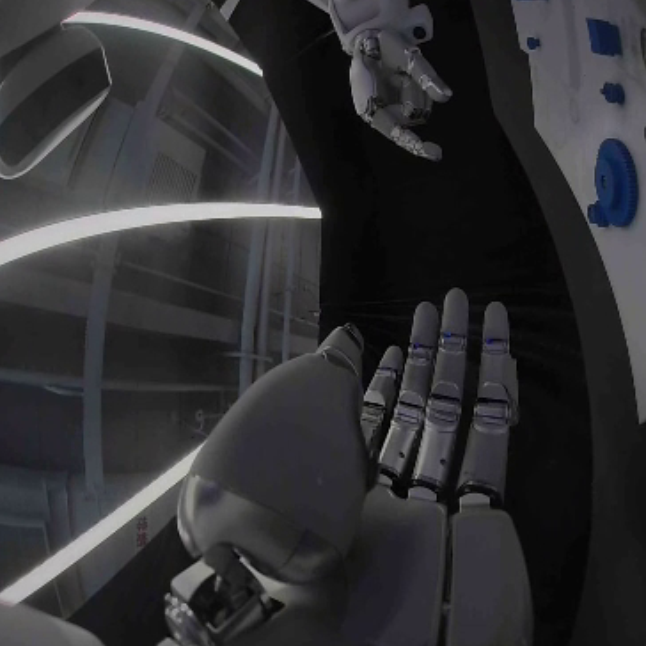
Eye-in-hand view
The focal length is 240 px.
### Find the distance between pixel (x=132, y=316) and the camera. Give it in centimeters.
162.4

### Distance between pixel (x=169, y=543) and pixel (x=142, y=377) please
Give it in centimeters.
158.2

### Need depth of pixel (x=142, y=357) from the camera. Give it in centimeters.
178.0

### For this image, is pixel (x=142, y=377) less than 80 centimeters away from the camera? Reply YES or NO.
NO.

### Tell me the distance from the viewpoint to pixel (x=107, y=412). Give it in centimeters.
153.4

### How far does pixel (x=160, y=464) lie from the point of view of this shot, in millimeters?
1924

